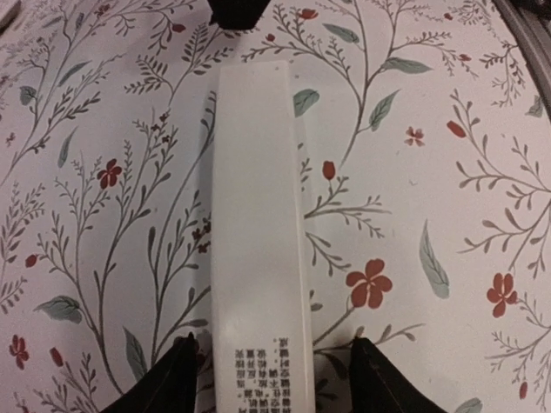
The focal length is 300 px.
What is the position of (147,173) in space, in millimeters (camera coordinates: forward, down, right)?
(123, -15, -57)

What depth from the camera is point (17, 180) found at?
12.7 cm

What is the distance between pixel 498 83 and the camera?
13.3 centimetres

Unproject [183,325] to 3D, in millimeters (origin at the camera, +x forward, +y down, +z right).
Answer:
(102, 45, -35)

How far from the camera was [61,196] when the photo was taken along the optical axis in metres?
0.122

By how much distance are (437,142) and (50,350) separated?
0.668 feet

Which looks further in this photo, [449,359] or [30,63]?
[30,63]

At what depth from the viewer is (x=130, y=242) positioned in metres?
0.113

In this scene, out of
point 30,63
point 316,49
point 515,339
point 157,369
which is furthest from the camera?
point 30,63

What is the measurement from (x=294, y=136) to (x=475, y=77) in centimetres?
12.5

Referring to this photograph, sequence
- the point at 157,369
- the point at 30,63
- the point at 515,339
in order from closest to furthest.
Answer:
the point at 157,369 → the point at 515,339 → the point at 30,63

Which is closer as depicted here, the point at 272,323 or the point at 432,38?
the point at 272,323

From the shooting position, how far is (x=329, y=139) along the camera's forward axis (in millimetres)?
124

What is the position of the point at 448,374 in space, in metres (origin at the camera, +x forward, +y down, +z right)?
(0.090, 0.066, 0.068)

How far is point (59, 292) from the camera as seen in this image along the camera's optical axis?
0.107 meters

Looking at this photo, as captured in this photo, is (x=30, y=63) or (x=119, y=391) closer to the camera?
(x=119, y=391)

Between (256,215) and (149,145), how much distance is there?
0.232 feet

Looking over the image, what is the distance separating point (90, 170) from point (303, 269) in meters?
0.112

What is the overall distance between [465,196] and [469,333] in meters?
0.059

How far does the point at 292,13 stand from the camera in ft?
0.504

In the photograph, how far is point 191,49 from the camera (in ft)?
0.482

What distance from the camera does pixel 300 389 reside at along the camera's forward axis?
0.242 ft

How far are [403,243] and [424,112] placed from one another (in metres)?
0.067
